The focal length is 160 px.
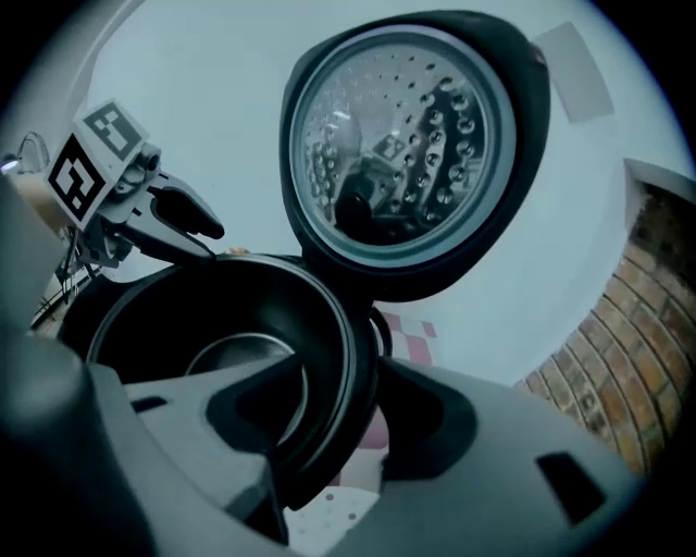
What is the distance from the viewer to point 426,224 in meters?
0.115

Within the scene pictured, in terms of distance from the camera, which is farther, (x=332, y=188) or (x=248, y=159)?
(x=248, y=159)

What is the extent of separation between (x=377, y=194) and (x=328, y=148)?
83 millimetres

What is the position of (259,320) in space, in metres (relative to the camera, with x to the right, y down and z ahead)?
(-0.121, 0.062, 0.225)

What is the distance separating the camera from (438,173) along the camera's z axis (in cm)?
9.5

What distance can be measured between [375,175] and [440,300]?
40.1cm

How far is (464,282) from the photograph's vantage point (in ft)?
1.206

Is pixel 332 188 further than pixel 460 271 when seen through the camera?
Yes

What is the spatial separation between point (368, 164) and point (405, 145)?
0.039 meters

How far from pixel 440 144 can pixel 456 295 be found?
1.363ft

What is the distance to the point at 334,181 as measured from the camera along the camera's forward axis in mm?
166

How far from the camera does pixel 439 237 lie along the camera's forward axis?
108 mm

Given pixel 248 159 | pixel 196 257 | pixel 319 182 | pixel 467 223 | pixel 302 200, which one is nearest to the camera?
pixel 467 223

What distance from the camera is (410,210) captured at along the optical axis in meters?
0.122

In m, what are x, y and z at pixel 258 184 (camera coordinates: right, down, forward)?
(-0.187, -0.213, 0.318)

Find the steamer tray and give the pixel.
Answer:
[325, 520]

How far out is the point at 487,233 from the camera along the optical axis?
0.078 meters

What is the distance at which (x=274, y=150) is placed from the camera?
27.7 cm
